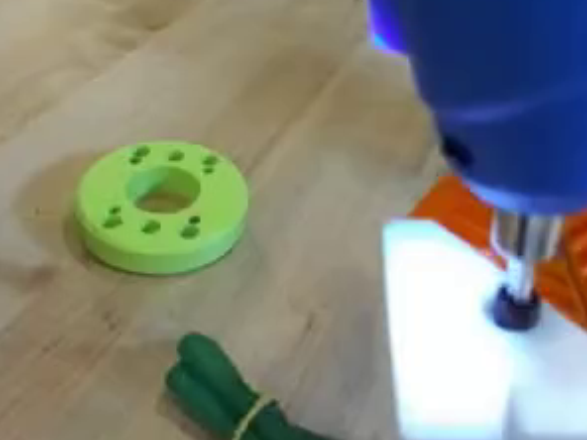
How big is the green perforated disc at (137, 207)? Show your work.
Actual span ≈ 8.6 cm
Opposite edges: (76, 207), (246, 207)
Span in the image = 246 − 76 = 170 px
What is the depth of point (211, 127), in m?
0.47
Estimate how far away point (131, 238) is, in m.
0.36
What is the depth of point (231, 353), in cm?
33.5
